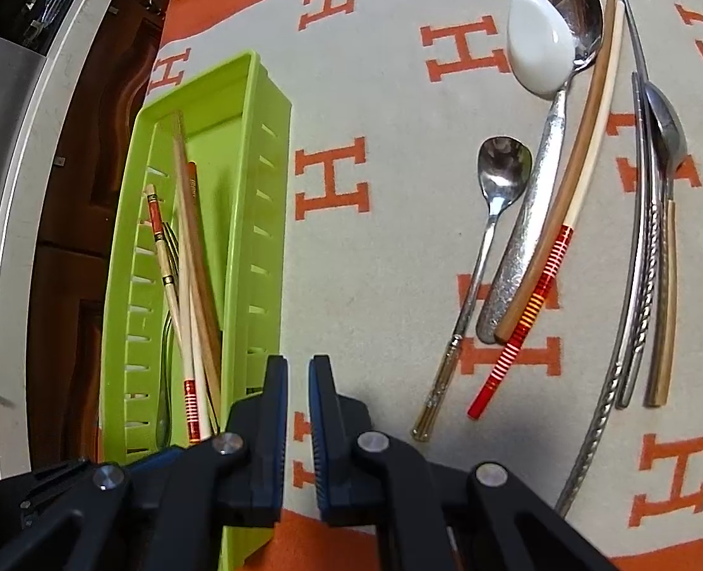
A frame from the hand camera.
3D distance between the white ceramic spoon located at [537, 40] and the tray located at [270, 184] - 16.4 cm
depth order the tray located at [270, 184] vs the white ceramic spoon located at [537, 40] - farther - the tray
point [262, 27] range from camera - 25.6 cm
Euclidean distance point [138, 292] to point [573, 41] - 30.0 cm
estimated 3D distance, point [262, 27] to point [533, 414] - 32.0 cm
depth at point [522, 249] - 15.9 cm
